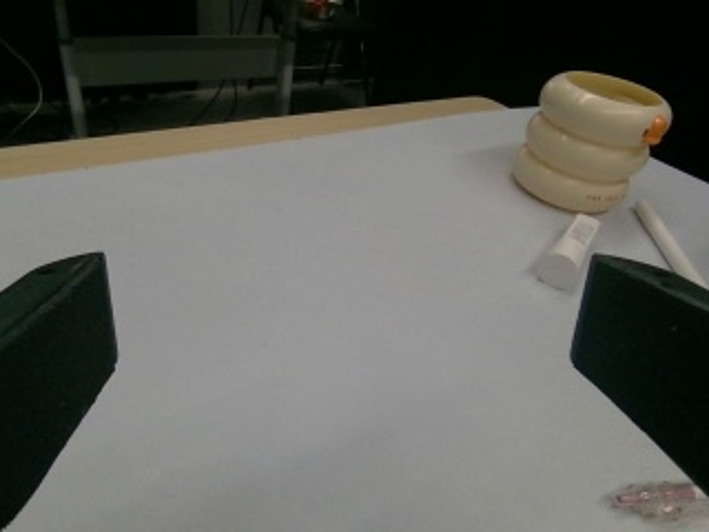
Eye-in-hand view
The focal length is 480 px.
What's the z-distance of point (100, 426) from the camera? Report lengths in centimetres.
20.7 cm.
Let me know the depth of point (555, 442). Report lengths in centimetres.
25.2 cm.
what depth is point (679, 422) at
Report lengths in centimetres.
7.9 cm.
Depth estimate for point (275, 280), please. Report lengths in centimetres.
30.8 cm.
